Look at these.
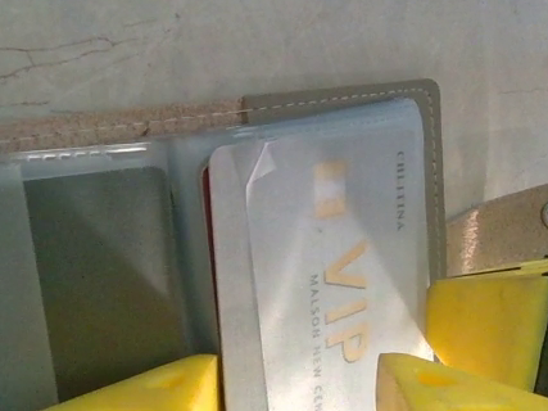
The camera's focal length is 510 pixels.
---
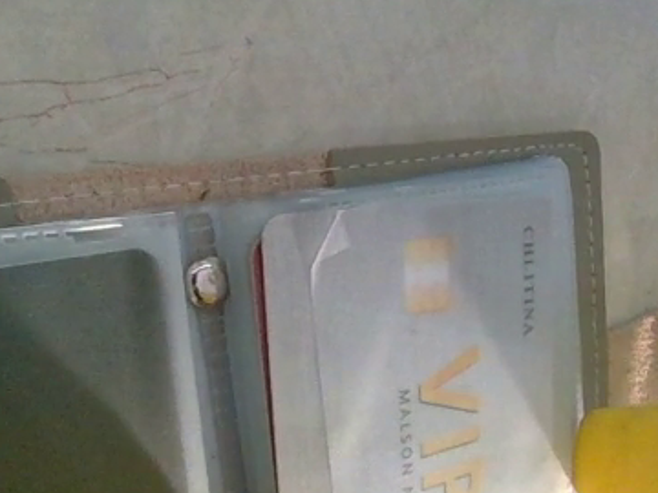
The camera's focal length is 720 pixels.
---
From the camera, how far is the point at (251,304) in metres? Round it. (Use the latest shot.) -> 0.10 metres
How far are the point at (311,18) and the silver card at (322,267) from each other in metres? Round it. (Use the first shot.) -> 0.05 metres
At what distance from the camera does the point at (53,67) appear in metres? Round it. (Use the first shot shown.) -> 0.08 metres
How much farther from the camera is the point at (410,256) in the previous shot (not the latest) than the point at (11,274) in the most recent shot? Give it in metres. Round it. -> 0.03 metres
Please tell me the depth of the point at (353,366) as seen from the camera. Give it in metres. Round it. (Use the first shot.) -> 0.11 metres
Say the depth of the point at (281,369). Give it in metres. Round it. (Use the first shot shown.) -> 0.10 metres
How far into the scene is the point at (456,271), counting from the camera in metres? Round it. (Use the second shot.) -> 0.11 metres
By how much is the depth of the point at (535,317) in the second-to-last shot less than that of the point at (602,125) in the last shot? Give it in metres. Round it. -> 0.04 metres
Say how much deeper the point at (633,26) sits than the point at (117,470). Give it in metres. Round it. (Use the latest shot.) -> 0.05 metres
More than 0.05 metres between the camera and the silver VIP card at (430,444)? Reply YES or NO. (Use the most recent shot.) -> YES
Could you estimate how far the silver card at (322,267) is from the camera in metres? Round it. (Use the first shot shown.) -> 0.10 metres
